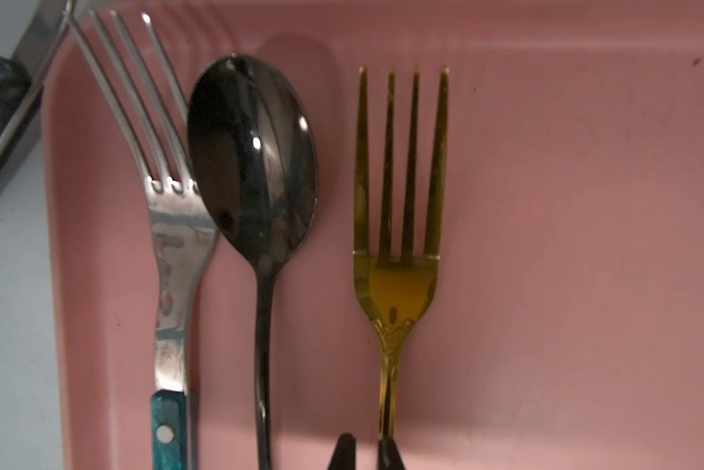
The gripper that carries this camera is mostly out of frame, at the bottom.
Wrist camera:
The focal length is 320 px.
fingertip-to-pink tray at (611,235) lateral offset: Right: 0.073 metres.
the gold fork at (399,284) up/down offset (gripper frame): Up: 0.040 metres.
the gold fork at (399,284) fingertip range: 0.046 metres.
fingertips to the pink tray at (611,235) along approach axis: 0.027 metres.
